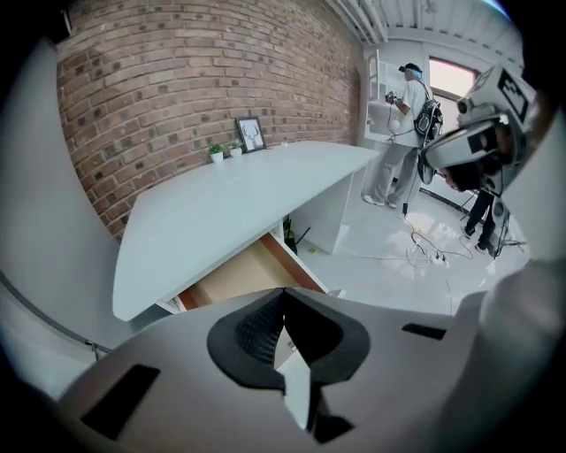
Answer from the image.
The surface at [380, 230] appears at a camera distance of 47.4 inches.
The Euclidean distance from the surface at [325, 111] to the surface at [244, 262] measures 61.9 inches.
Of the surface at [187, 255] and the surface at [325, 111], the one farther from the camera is the surface at [325, 111].
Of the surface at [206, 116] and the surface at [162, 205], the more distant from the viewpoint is the surface at [206, 116].
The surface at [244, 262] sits 15.7 inches from the camera.
